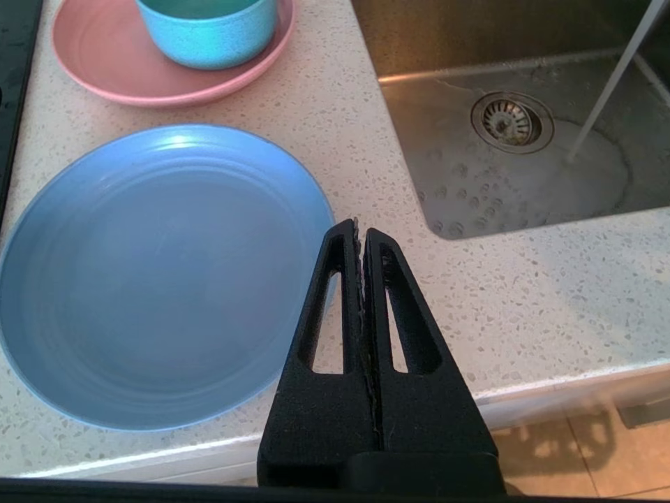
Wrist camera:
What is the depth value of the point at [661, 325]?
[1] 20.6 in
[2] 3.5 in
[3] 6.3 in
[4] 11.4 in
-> [4] 11.4 in
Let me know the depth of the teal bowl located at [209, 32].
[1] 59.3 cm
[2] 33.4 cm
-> [2] 33.4 cm
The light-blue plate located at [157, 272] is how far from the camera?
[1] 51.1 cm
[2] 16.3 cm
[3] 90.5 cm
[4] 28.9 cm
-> [4] 28.9 cm
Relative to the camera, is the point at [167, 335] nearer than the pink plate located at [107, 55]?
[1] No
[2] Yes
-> [2] Yes
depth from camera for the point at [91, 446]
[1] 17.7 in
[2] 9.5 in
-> [2] 9.5 in
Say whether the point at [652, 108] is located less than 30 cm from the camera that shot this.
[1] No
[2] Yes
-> [1] No
